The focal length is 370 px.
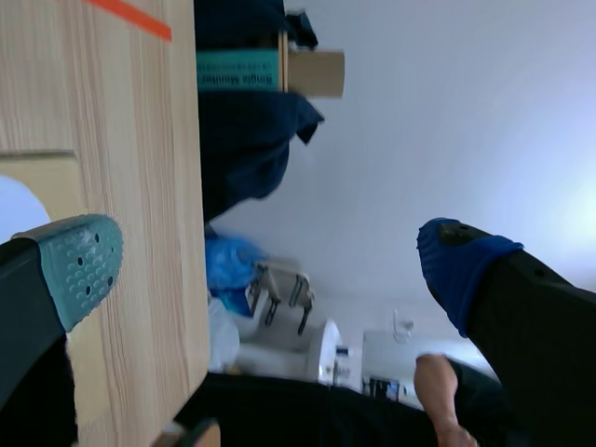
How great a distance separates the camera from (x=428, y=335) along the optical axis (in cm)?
239.9

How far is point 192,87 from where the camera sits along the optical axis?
20.30 inches

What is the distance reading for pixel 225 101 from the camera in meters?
0.591

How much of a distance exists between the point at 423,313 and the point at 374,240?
897mm

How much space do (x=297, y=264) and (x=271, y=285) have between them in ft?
0.962

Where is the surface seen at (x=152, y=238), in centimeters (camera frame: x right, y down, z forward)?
(-18.7, 2.2, 44.8)

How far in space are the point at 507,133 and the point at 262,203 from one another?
40.55 inches

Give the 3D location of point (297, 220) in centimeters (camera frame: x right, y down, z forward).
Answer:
(-3.0, -0.6, 178.4)

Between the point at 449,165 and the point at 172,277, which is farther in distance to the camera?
the point at 449,165

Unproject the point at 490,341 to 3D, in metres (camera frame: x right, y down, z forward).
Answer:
(0.044, 0.028, 0.085)

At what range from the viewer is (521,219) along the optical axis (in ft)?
4.888

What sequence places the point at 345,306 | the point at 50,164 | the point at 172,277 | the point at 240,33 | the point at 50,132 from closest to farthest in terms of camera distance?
1. the point at 50,164
2. the point at 50,132
3. the point at 172,277
4. the point at 240,33
5. the point at 345,306

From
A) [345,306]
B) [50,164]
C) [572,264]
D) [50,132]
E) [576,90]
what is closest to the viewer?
[50,164]

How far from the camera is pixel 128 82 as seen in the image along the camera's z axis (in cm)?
39.4

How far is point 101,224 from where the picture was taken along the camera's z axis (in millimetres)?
97

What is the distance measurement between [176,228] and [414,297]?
6.752ft

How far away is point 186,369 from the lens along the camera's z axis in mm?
540

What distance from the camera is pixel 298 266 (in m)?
2.181

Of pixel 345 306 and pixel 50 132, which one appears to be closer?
pixel 50 132

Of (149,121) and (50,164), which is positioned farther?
(149,121)

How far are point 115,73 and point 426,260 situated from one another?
1.275 feet

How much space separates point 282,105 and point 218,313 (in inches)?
67.51

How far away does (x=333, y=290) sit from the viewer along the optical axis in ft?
7.859
